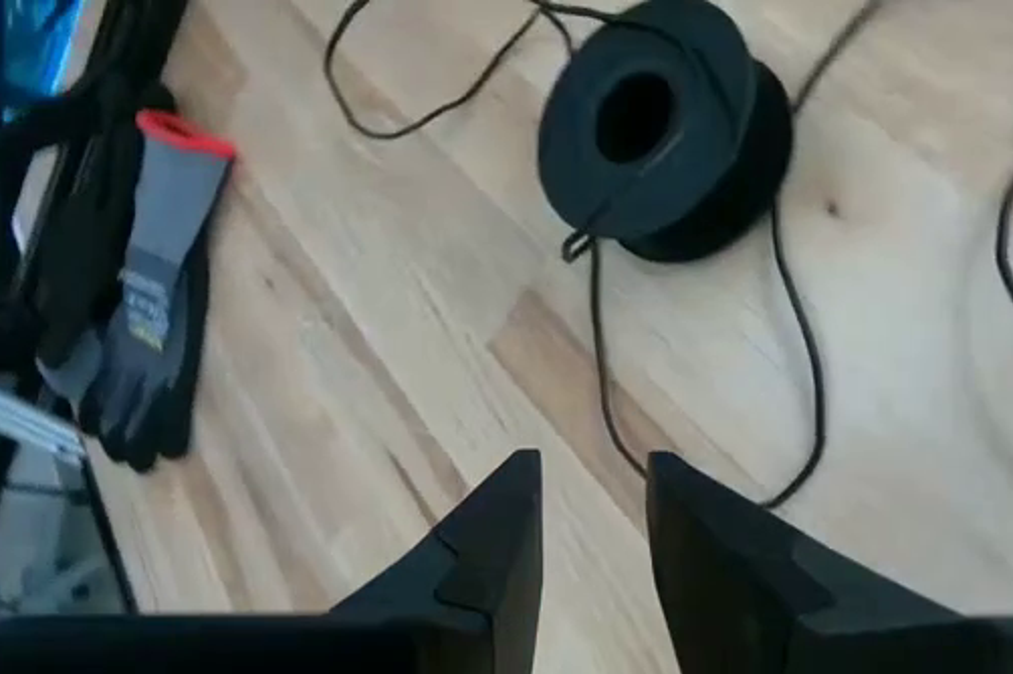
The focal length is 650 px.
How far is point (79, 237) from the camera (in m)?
0.39
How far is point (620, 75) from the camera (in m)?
0.18
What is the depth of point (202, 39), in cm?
40.5
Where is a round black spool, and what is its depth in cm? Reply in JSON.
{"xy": [668, 109], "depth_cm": 17.9}
